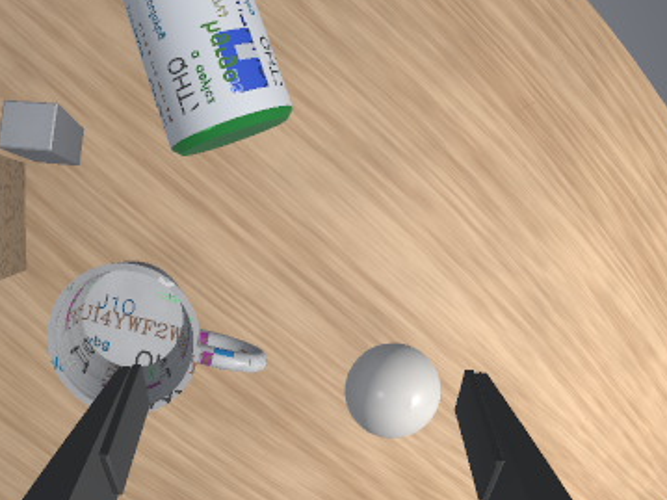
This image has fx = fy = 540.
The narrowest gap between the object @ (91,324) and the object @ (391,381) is 5.2 centimetres.
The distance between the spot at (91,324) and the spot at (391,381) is 16.9 centimetres.
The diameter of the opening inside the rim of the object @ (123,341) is 6.6 centimetres.
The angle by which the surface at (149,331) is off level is 0°.
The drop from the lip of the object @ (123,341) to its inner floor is 5.8 centimetres.
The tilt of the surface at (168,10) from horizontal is 27°.
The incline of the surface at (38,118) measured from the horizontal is 0°.
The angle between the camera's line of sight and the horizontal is 73°.
